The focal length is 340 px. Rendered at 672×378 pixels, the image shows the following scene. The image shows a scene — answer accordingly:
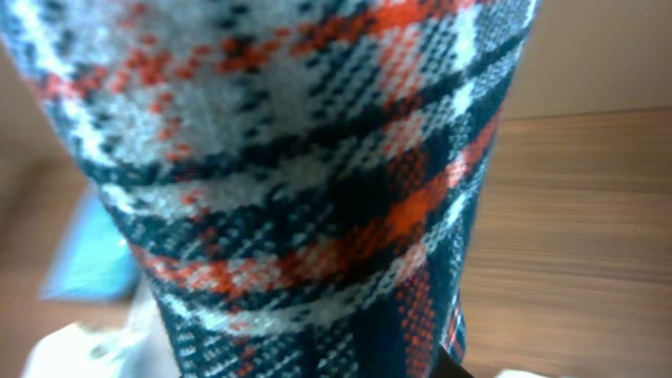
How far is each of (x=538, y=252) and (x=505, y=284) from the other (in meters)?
0.061

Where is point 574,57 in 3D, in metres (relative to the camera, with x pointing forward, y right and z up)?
(0.414, 0.297, 0.160)

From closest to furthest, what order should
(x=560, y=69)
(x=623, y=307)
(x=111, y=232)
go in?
(x=623, y=307)
(x=560, y=69)
(x=111, y=232)

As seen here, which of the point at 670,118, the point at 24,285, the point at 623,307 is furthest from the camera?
the point at 24,285

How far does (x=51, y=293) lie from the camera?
0.575 meters

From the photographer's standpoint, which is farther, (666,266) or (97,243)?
(97,243)

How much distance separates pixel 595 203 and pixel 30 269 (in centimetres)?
99.2

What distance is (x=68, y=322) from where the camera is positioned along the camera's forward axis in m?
0.591

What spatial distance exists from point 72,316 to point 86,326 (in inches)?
1.63

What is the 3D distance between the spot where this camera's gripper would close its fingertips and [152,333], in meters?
0.564

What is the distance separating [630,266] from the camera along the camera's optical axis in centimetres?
40.6

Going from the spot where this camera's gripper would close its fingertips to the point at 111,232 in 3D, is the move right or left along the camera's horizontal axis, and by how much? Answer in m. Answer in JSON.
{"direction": "left", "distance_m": 0.392}

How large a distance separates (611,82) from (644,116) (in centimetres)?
9.5

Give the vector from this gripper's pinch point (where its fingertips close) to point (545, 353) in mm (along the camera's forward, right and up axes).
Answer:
(295, 246, -157)

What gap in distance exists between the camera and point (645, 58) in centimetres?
40.6

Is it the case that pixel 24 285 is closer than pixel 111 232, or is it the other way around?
pixel 111 232

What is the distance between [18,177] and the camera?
805 millimetres

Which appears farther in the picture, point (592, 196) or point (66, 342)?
point (66, 342)

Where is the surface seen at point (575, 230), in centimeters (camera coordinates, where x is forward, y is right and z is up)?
(44.0, 31.7, -5.6)

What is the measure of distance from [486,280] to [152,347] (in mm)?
506

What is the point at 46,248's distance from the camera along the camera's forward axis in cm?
69.1

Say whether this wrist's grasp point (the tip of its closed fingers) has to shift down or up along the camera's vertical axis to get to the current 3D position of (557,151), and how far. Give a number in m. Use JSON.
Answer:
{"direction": "up", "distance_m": 0.087}

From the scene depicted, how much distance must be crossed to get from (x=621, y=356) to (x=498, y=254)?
15.8cm

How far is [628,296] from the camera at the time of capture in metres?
0.393

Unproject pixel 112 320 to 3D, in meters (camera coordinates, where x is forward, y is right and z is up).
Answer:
(0.568, -0.371, -0.224)

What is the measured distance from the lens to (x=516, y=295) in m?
0.425

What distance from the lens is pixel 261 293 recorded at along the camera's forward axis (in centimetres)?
5.1
